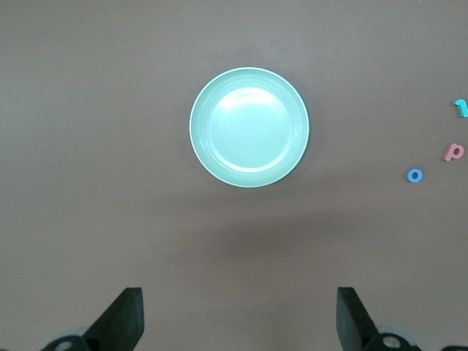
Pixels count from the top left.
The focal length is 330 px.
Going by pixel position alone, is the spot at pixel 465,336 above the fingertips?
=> no
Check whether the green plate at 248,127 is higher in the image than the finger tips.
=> yes
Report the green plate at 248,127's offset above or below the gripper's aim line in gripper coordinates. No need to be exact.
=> 10 cm up
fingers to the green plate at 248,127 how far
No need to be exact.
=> 42 cm
